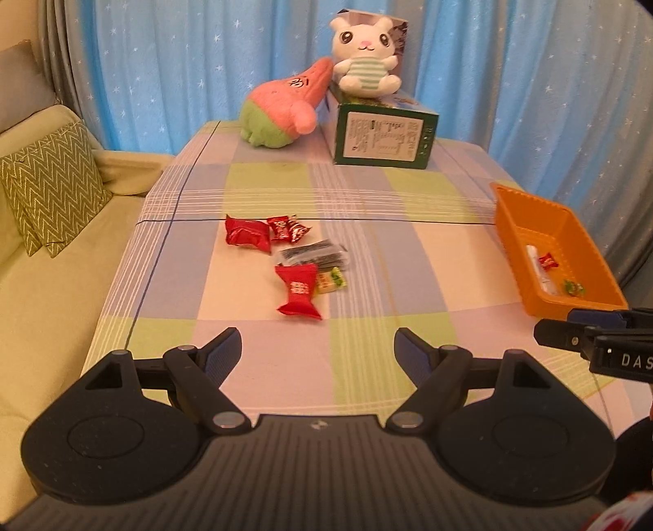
more distant: pixel (463, 132) or pixel (155, 316) = pixel (463, 132)
viewer distance to pixel (90, 321) (cm) = 64.5
pixel (82, 276) z distance from camera (cm) = 73.3
more distant of pixel (306, 173) / pixel (509, 135) = pixel (509, 135)
pixel (467, 331) observed depth (cm) = 32.9
direct distance pixel (509, 135)–pixel (467, 331) (cm) = 82.9
